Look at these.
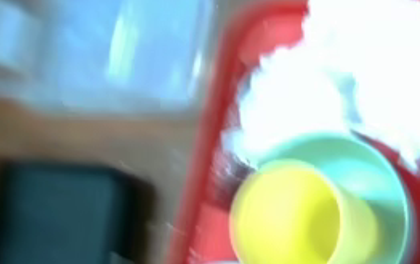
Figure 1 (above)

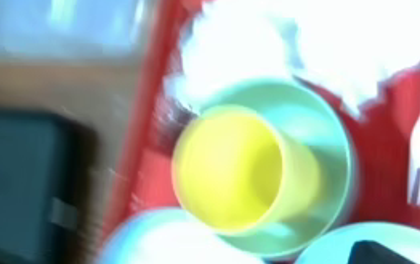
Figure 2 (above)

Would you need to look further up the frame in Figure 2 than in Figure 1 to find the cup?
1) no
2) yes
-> 2
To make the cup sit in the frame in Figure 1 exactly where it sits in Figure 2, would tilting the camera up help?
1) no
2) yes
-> 1
